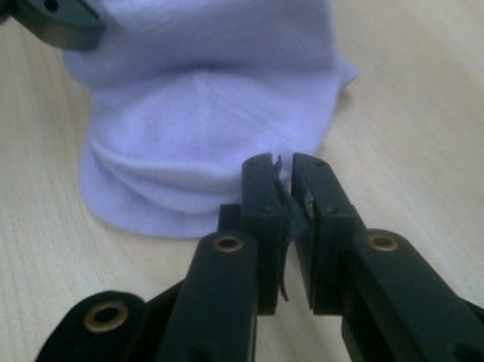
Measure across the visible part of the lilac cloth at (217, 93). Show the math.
Real span ≈ 9.0 cm
Edge pixels: (88, 132), (339, 58)
Span in pixels = √((339 - 88)² + (132 - 58)²) = 262 px
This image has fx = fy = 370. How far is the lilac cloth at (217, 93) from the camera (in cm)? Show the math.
Depth = focal length · real span / span in pixels = 370 · 9.0 / 262 = 12.7 cm
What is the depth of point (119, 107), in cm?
12.9
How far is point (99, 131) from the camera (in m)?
0.128
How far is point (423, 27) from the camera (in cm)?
14.4
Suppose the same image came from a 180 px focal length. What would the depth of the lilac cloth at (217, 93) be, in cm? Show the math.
Depth = focal length · real span / span in pixels = 180 · 9.0 / 262 = 6.2 cm
